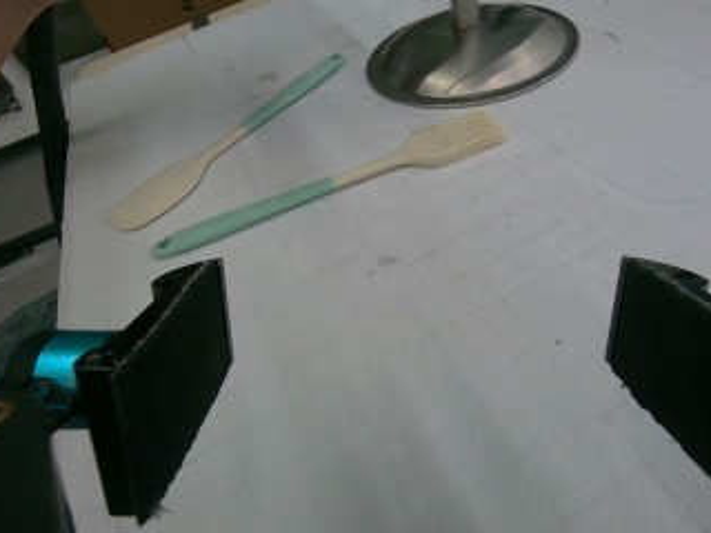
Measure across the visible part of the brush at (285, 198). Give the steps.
Real span ≈ 20.2 cm
Edges: (156, 244), (498, 124)
Apparent span = sqrt((498 - 156)^2 + (244 - 124)^2) = 362 px
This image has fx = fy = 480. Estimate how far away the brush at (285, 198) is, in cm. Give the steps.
Distance from the camera = focal length * real span / apparent span = 480 * 20.2 / 362 = 26.8 cm
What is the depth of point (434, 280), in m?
0.21
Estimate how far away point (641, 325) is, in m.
0.09
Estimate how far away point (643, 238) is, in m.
0.20
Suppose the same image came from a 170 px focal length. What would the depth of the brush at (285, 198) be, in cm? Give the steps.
Distance from the camera = focal length * real span / apparent span = 170 * 20.2 / 362 = 9.5 cm
